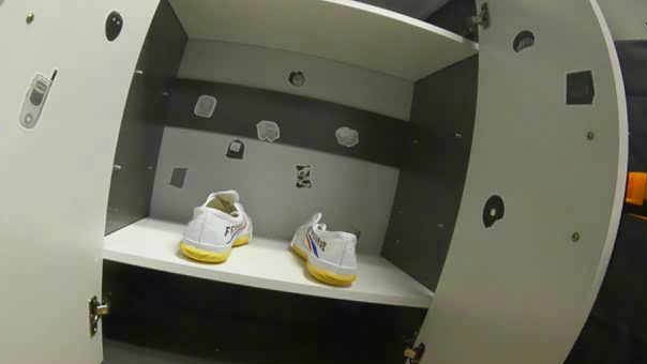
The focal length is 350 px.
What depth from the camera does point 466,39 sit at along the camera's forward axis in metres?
0.489

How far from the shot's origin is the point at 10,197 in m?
0.179

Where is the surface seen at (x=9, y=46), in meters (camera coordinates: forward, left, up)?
(0.141, 0.202, 0.122)

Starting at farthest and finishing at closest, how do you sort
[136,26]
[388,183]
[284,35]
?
[388,183], [284,35], [136,26]

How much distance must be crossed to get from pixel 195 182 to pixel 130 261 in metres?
0.304

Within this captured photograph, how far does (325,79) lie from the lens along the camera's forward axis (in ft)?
2.284

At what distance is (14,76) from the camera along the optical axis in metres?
0.158

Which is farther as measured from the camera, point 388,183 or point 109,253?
point 388,183

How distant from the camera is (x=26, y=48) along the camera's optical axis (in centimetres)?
16.1

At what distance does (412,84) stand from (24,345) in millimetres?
837

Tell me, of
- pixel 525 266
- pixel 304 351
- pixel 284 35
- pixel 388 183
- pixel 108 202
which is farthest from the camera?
pixel 388 183

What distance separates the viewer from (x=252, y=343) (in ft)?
1.700

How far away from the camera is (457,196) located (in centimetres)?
46.7

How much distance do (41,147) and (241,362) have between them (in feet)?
1.451

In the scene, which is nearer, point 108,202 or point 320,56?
point 108,202

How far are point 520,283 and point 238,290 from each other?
53.2 centimetres

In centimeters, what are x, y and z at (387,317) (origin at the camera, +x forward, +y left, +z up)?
(55.0, -12.0, -26.2)

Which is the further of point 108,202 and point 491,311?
point 108,202

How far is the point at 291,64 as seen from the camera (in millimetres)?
682

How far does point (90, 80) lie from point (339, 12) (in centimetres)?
38.9

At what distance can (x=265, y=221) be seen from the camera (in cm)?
67.5

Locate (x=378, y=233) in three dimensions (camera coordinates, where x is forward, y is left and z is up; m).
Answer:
(0.722, -0.121, -0.123)

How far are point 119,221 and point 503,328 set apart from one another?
0.543 meters
